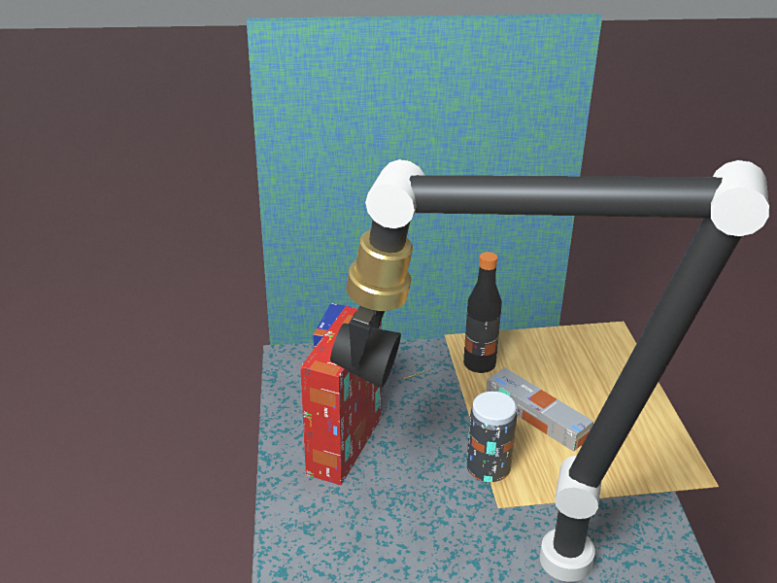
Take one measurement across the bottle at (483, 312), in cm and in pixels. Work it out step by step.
Real size ≈ 5.8 cm
Endpoints: (467, 311), (500, 314)
Apparent size = sqrt((500 - 467)^2 + (314 - 311)^2) = 33 px
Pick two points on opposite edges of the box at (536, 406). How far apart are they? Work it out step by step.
Real size ≈ 5.8 cm
Endpoints: (528, 421), (546, 392)
Apparent size = sqrt((546 - 528)^2 + (421 - 392)^2) = 34 px
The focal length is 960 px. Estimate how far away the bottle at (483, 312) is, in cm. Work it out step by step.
Distance = focal length * real size / apparent size = 960 * 5.8 / 33 = 168.7 cm
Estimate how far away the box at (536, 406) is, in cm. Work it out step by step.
Distance = focal length * real size / apparent size = 960 * 5.8 / 34 = 163.8 cm
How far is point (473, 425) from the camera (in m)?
1.470
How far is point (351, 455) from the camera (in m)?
1.523
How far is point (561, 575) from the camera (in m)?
1.354
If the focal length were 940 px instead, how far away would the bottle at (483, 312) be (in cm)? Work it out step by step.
Distance = focal length * real size / apparent size = 940 * 5.8 / 33 = 165.2 cm
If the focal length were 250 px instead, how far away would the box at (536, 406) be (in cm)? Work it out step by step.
Distance = focal length * real size / apparent size = 250 * 5.8 / 34 = 42.6 cm
